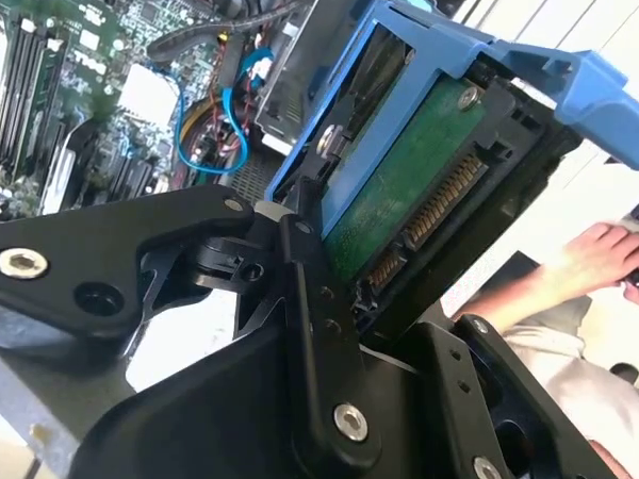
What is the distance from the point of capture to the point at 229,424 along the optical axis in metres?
0.063

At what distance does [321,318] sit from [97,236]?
4.4cm

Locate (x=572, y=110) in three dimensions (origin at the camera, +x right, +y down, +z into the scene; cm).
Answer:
(4.6, -2.4, 7.6)

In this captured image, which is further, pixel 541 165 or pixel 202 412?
pixel 541 165

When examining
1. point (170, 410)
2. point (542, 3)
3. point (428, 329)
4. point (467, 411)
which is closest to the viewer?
point (170, 410)

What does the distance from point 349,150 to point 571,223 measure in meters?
0.550

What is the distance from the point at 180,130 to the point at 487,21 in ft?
0.931

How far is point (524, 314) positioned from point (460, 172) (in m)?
0.644

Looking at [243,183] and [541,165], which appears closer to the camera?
[541,165]

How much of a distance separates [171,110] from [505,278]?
53.0 centimetres

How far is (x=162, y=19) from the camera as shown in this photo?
35.2cm

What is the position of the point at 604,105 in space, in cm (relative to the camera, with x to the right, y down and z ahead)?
(5.0, -2.4, 7.3)

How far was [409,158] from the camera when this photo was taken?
10.7cm

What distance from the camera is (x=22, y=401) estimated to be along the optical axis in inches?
2.44

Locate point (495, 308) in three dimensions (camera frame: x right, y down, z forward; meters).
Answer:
(0.274, 0.107, 0.654)

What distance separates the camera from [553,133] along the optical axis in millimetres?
81

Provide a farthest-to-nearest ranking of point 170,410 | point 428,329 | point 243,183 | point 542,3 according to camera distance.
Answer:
point 542,3
point 243,183
point 428,329
point 170,410

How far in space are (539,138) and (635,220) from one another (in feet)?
2.178

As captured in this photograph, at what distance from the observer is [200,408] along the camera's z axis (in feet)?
0.208

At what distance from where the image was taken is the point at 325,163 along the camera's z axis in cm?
15.0

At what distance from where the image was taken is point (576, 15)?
36.7 centimetres

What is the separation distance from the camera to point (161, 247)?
8.6 cm

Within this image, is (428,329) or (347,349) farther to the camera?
(428,329)
